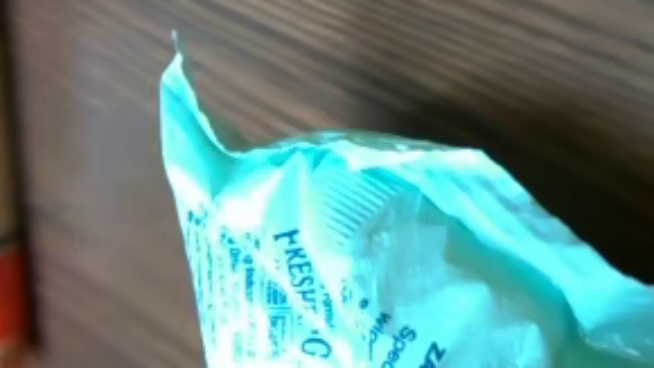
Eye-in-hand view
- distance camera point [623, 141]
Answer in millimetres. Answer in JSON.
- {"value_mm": 92}
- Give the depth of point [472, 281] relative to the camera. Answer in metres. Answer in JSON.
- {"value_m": 0.080}
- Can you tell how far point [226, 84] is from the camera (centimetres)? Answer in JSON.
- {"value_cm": 15.4}
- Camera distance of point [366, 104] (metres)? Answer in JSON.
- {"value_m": 0.126}
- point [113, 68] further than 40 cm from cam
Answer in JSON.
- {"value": false}
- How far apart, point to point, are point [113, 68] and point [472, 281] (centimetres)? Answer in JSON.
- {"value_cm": 13.0}
